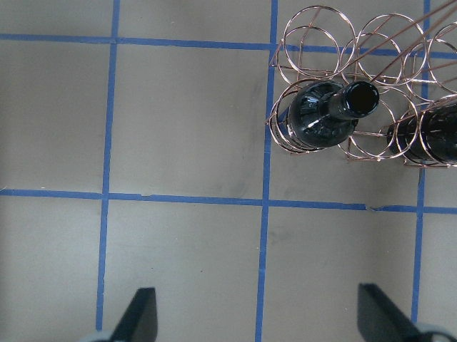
tcp to the bottle at pixel column 325, row 110 along the approach axis, how far
Use inches. Tell me briefly.
6.0 inches forward.
how far is the bottle at pixel column 325, row 110 off the gripper centerline, left or right, in inches? Answer in a sentence.
My estimate is 3.0 inches right.
